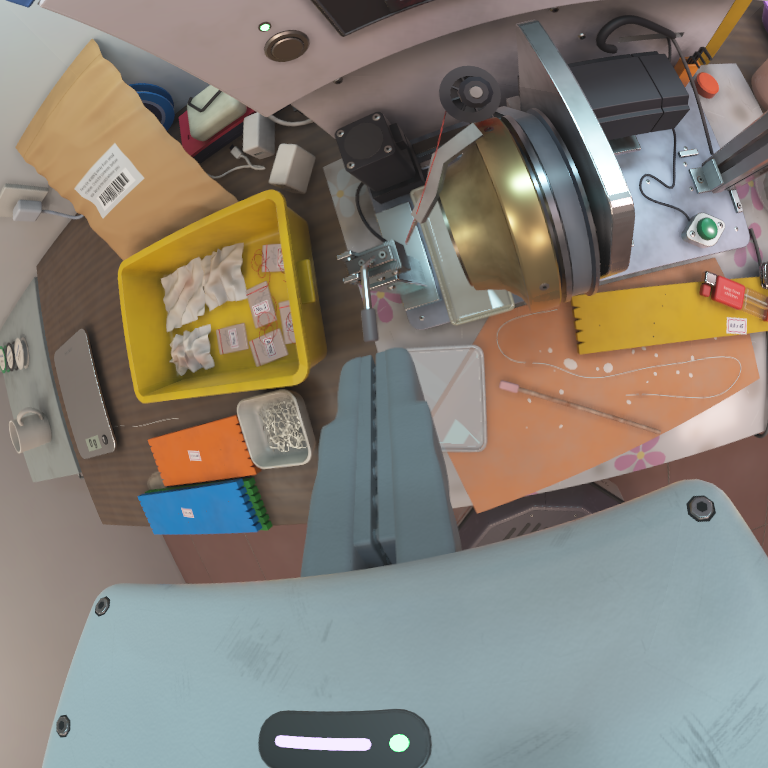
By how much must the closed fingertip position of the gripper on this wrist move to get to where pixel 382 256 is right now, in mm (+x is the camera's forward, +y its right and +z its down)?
(77, 0, -64)

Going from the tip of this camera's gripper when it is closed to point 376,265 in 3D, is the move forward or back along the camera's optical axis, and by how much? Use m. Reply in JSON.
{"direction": "forward", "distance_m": 0.080}

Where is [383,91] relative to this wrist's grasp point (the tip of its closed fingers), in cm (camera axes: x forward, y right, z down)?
(8.5, 0.0, -20.2)

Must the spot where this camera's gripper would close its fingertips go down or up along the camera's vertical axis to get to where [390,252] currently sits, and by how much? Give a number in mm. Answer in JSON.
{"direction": "up", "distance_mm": 66}

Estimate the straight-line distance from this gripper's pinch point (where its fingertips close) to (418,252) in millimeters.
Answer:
215

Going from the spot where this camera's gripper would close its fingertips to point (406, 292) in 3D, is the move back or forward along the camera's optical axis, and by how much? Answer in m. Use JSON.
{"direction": "forward", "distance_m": 0.185}

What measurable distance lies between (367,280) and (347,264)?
2.5cm

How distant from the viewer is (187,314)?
444 millimetres

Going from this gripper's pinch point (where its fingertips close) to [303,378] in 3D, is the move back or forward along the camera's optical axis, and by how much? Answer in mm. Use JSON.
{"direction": "forward", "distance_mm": 186}

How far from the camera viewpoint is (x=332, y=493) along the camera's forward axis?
7.7 centimetres

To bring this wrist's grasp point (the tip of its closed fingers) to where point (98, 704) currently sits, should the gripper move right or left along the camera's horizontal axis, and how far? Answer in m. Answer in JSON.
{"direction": "left", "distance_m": 0.042}

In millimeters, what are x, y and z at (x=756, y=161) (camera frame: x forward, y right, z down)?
(157, 268, -160)

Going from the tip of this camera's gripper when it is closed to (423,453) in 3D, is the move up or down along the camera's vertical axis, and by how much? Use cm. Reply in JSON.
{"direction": "down", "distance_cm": 2.5}

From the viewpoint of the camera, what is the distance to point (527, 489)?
35.4 centimetres

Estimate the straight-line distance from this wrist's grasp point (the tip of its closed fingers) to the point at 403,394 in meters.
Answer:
0.048

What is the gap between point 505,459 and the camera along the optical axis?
356mm

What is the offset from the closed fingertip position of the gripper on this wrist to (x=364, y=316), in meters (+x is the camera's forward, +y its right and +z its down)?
(0.068, -0.010, -0.026)

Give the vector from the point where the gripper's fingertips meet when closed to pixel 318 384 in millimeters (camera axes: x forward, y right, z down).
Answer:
(262, -68, 12)

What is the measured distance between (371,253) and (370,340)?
0.055m
